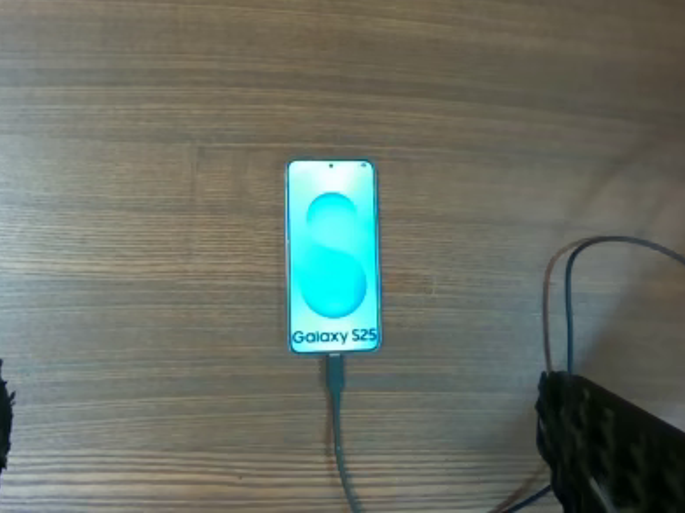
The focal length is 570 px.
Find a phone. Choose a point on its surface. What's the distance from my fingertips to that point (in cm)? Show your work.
Where the fingertips would meet: pixel (279, 400), depth: about 9.5 cm
Phone: pixel (331, 186), depth: about 43.7 cm
Forward = object depth - fingertip depth = 43.7 - 9.5 = 34.2 cm
Right of the fingertips: about 3.7 cm
Down from the fingertips: about -4.4 cm
Total distance = sqrt(forward^2 + right^2 + down^2) = sqrt(34.2^2 + 3.7^2 + (-4.4)^2) = 34.7 cm
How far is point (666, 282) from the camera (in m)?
0.484
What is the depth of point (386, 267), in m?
0.445
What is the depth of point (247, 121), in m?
0.440
